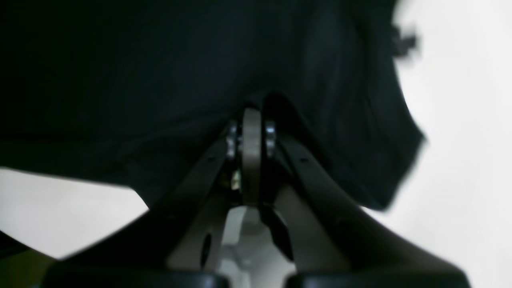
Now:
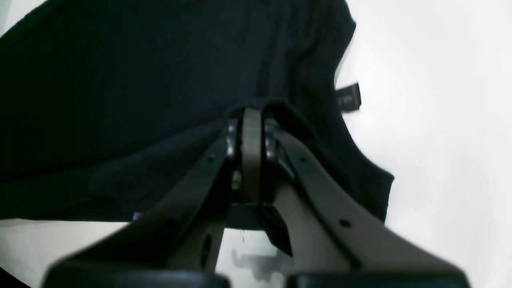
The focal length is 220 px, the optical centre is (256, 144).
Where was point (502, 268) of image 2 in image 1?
[477, 240]
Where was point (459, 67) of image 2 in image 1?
[493, 50]
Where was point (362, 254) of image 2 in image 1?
on the gripper
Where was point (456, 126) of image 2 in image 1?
[475, 107]
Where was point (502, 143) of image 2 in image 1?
[507, 130]
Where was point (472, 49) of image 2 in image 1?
[508, 35]
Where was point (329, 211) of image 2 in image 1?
on the gripper
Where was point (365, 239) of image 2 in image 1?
on the gripper
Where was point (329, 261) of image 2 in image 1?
on the gripper
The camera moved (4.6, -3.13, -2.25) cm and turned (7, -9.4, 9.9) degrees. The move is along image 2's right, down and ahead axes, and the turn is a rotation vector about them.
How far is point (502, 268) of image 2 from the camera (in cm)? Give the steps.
Same point in image 1: (477, 240)
Lens distortion: too large to triangulate
Depth by eye ≈ 17.7 cm
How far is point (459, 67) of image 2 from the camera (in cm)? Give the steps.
Same point in image 1: (493, 50)
Lens distortion: too large to triangulate
Depth by eye ≈ 18.5 cm
